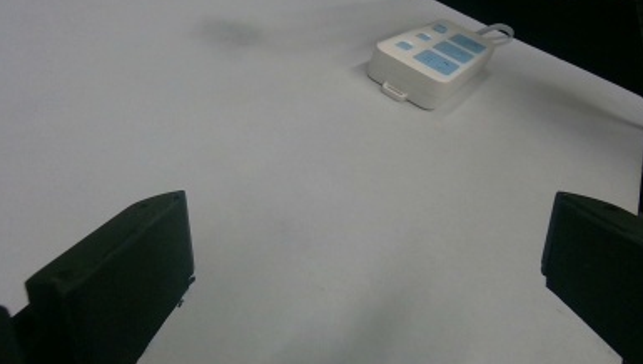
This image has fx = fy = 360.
So is the strip at <431, 59> further from the camera than 13 cm, would you say?
=> yep
Which of the point at <261, 75> and the point at <149, 196> is the camera farther from?
=> the point at <261, 75>
Tell me if the point at <49, 227> is nearer to the camera than 34 cm.
=> yep
